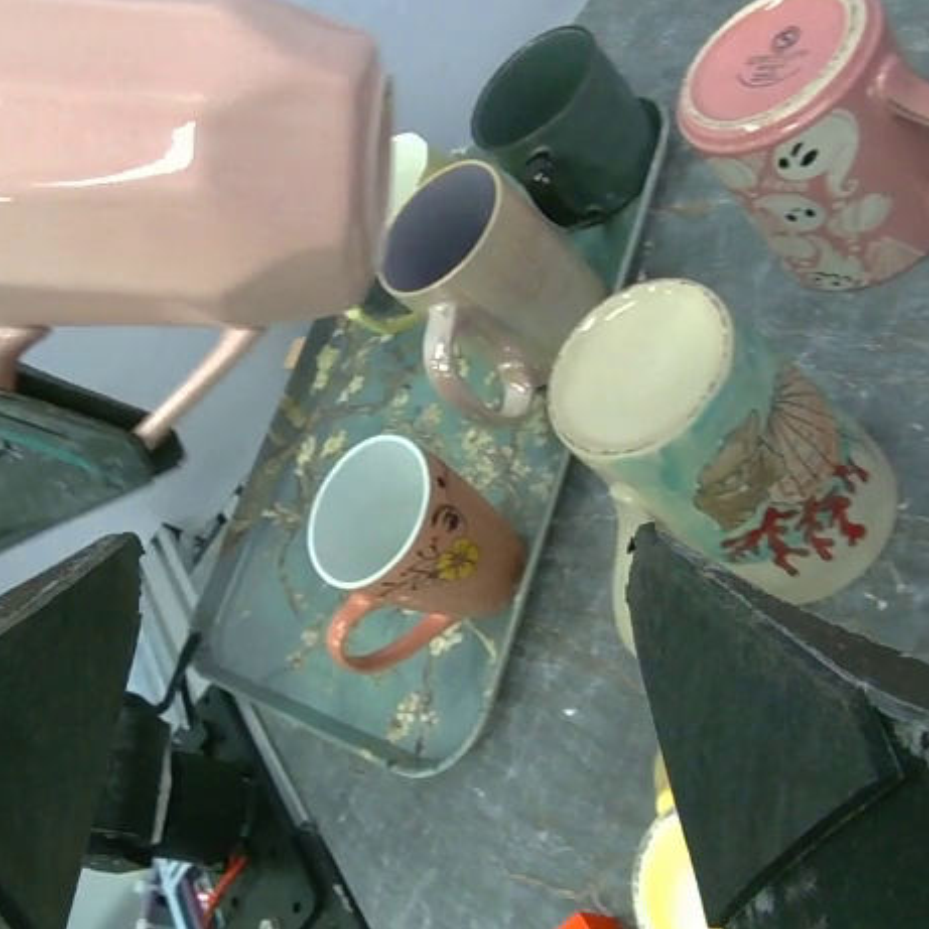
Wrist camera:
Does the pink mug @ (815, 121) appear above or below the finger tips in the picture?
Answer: above
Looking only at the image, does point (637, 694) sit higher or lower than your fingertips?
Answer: lower
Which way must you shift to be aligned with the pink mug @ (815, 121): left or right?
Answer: right
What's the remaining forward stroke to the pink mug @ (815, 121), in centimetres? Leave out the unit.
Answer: 23.3
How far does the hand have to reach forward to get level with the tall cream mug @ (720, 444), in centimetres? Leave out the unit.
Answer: 10.7
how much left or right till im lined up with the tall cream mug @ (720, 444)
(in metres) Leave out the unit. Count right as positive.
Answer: +0.113
